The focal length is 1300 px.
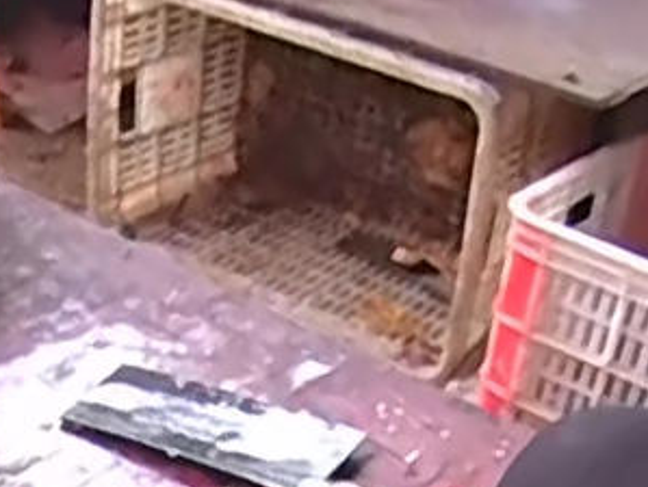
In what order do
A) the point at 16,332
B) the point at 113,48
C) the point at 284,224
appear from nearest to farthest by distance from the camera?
the point at 16,332 < the point at 113,48 < the point at 284,224

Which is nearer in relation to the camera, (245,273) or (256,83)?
(245,273)

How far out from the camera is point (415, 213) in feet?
5.505

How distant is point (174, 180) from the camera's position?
5.620ft

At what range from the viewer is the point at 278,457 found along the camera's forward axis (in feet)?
2.211

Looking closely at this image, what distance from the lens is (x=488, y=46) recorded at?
134.4cm

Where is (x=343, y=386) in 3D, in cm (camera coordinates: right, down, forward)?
(1.1, 8.4, 75.8)

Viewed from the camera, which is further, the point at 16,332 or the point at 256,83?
the point at 256,83

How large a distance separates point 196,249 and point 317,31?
0.370 meters

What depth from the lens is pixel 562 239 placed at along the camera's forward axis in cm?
113.7

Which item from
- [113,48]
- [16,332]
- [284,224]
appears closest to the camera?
[16,332]

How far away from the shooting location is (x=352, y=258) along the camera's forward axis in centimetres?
159.8

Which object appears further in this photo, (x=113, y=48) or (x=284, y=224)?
(x=284, y=224)

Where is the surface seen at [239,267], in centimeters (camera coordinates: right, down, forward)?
(-10.2, 2.9, 156.8)

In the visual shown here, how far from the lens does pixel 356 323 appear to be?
1.452 meters

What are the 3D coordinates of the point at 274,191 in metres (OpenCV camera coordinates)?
(-0.069, -0.072, 1.809)

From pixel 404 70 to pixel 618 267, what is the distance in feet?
1.051

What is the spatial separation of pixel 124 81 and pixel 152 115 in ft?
0.251

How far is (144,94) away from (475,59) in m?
0.469

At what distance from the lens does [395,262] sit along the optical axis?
1.599 m

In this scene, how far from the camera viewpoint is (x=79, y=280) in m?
0.843

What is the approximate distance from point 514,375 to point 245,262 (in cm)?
46.3

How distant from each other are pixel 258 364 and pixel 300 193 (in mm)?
1045
